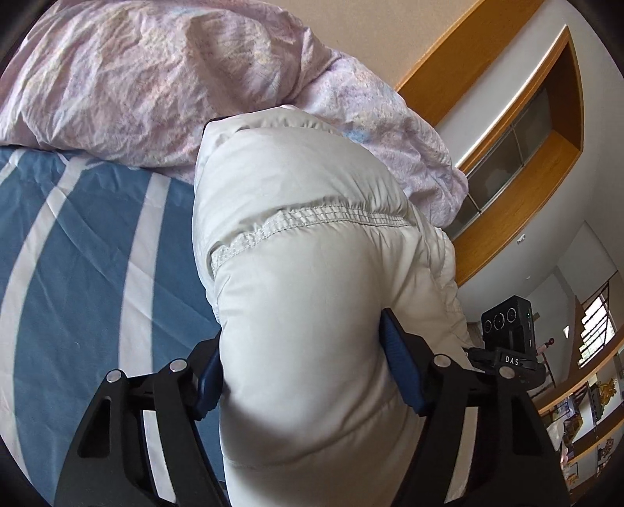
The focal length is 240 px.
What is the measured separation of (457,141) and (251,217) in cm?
72.3

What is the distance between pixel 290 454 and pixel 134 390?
62 mm

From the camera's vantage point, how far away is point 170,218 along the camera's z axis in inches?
9.63

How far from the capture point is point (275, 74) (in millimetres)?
269

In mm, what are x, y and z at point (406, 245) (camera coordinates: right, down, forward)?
(56, -5, 134)

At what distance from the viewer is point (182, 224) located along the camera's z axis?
0.824 ft

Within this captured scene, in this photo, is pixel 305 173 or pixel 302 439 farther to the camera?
pixel 305 173

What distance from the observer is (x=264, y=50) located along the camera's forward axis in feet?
0.789

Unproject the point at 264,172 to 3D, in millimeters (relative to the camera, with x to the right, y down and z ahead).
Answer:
(-23, -39, 111)

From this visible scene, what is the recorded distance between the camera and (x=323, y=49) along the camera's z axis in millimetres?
301

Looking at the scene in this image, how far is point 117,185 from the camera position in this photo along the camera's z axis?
212 millimetres

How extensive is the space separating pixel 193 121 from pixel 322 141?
194 millimetres

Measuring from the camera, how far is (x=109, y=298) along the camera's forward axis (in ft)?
0.481

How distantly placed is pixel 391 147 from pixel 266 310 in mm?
427

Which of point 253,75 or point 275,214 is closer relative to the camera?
point 275,214

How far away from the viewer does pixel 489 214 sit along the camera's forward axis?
1282 millimetres

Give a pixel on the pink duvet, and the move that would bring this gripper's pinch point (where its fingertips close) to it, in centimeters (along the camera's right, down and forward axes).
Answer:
(156,78), offset (-18.0, -23.7, 4.8)

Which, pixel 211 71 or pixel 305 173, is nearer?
pixel 305 173

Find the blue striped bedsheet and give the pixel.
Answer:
(78, 273)
